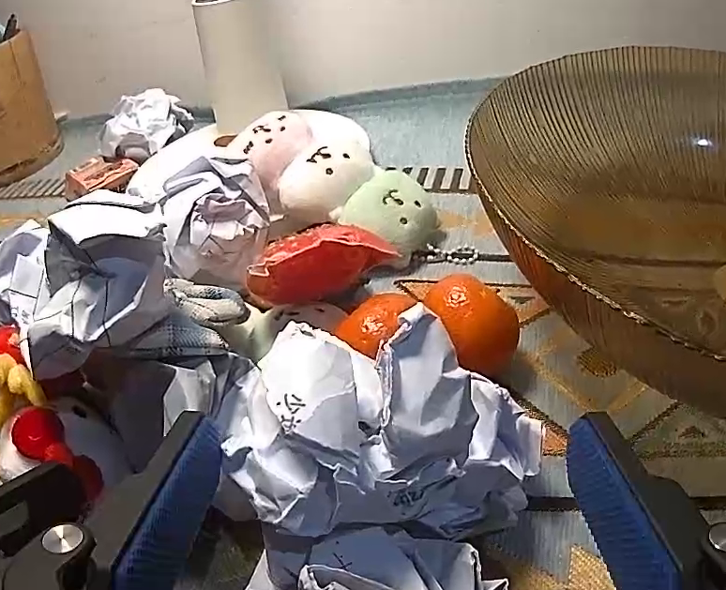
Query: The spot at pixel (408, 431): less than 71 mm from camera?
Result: nope
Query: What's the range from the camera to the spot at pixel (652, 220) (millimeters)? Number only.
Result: 275
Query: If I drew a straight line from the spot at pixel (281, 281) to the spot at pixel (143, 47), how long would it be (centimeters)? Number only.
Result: 33.4
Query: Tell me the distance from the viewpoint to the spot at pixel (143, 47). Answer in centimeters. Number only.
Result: 42.0
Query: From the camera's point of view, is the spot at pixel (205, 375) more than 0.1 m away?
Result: yep
